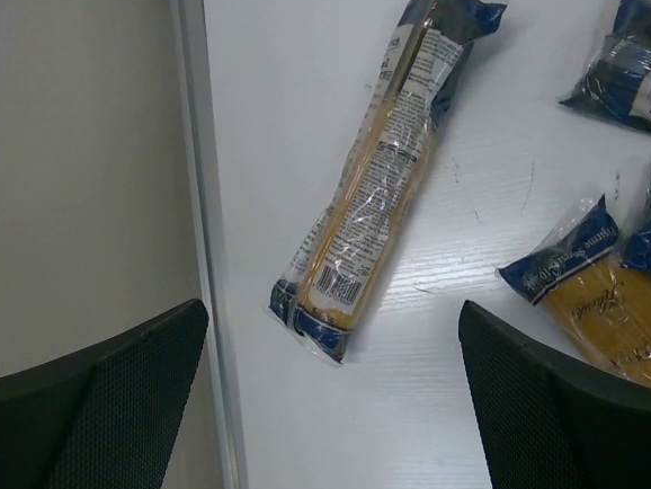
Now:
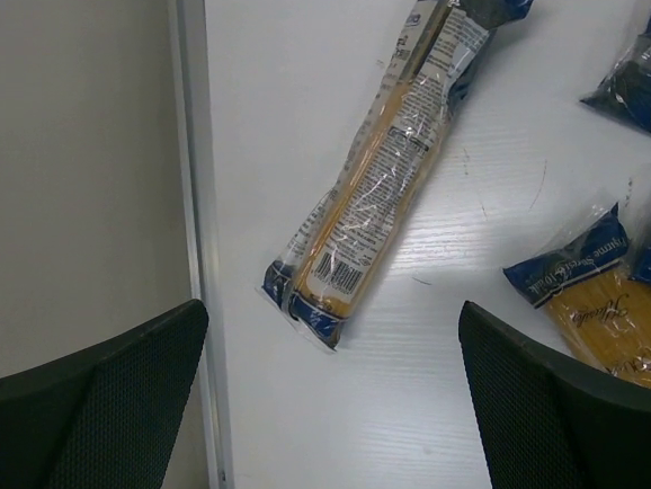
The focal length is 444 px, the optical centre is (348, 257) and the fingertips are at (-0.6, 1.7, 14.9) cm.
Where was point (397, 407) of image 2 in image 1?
[407, 418]
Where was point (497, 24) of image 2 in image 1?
[469, 38]
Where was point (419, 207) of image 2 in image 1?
[414, 218]
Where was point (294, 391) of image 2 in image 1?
[305, 409]
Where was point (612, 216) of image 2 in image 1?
[599, 208]
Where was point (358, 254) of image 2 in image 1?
[356, 264]
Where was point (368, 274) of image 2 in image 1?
[368, 284]
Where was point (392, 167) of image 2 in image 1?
[382, 179]
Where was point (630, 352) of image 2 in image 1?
[632, 341]
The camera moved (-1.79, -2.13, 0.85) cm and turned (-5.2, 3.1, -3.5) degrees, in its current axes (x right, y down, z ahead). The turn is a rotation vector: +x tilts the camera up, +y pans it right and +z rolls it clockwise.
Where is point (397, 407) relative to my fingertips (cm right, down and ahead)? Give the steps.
Match in image 1: (407, 418)
Lens distortion: small
Without the rotation = (407, 418) rotated by (5.2, -3.1, 3.5) degrees = (373, 376)
Disparity in y = 376 - 407 = -31 px
Pixels from centre = 376 - 257 = 119 px
Depth = (focal length * move down - pixels from centre * move ahead) / disparity = (444 * (-2.13) - 119 * 0.85) / (-31) = (-945.72 - 101.15) / (-31) = -1046.87 / (-31) = 33.8 cm
Right of the camera = (x - centre x) * depth / focal length = (397 - 348) * 33.8 / 444 = 3.7 cm
Down from the camera = (y - centre y) * depth / focal length = (407 - 257) * 33.8 / 444 = 11.4 cm
From the fingertips = (right, down, depth) - fingertips = (3.7, 11.4, 33.8) - (-0.6, 1.7, 14.9) = (4.3, 9.7, 18.9) cm
Is that point where the fingertips would close? no
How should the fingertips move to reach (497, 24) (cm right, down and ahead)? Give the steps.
Match in image 1: (469, 38)
Lens distortion: small
Without the rotation = (469, 38) rotated by (5.2, -3.1, 3.5) degrees = (464, -3)
Disparity in x = 464 - 497 = -33 px
Pixels from centre = 464 - 348 = 116 px
Depth = (focal length * move right - pixels from centre * move ahead) / disparity = (444 * (-1.79) - 116 * 0.85) / (-33) = (-794.76 - 98.6) / (-33) = -893.36 / (-33) = 27.1 cm
Right of the camera ~ 9.2 cm
Down from the camera ~ -14.4 cm
From the fingertips = (right, down, depth) - fingertips = (9.2, -14.4, 27.1) - (-0.6, 1.7, 14.9) = (9.8, -16.1, 12.2) cm
Is that point where the fingertips would close? no
